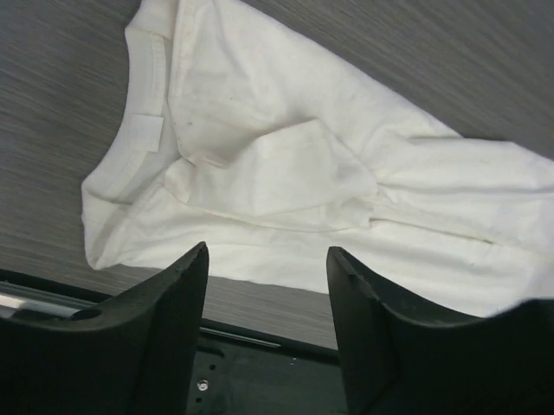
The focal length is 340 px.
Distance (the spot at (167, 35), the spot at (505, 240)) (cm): 47.7
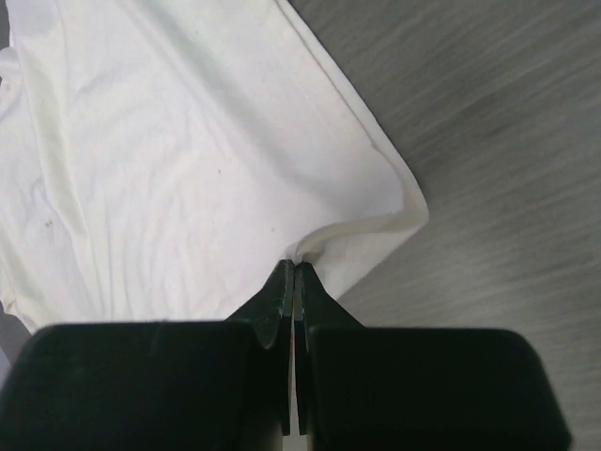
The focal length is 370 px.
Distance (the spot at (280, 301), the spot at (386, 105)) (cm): 15.9
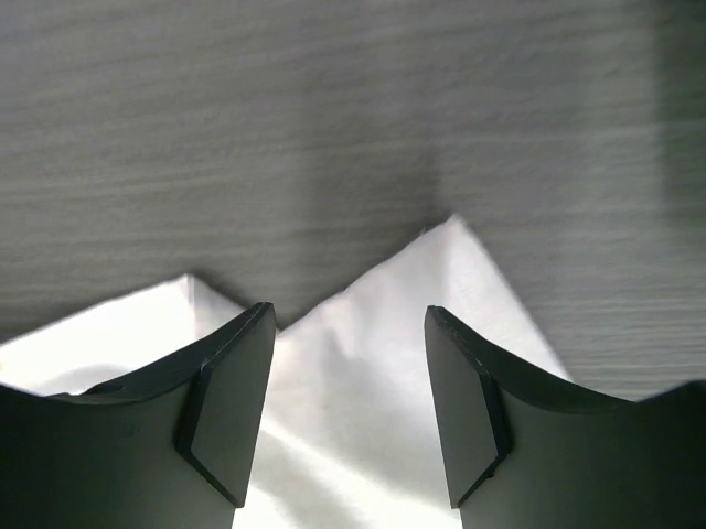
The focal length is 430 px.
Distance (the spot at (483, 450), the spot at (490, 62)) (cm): 14.6
